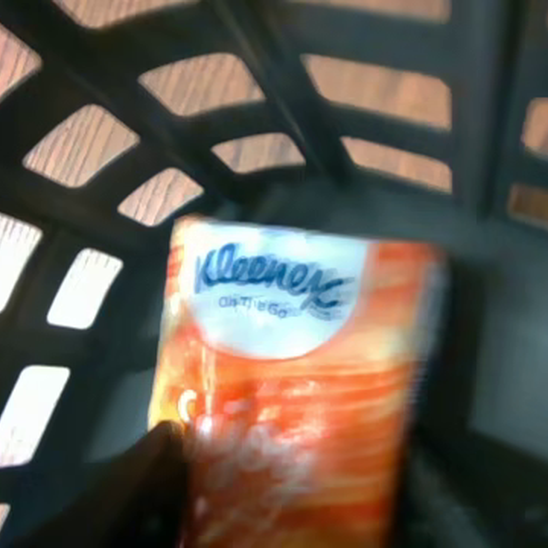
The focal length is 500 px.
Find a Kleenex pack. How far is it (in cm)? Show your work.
Pixel: (289, 398)
Edges: (156, 376), (411, 408)
Size in pixels = sqrt((411 - 156)**2 + (408 - 376)**2) = 257 px
Actual size ~ 4.5 cm
Depth = focal length * actual size / size in pixels = 500 * 4.5 / 257 = 8.8 cm
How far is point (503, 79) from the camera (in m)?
0.067
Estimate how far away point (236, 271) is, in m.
0.087
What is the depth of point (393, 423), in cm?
8.0
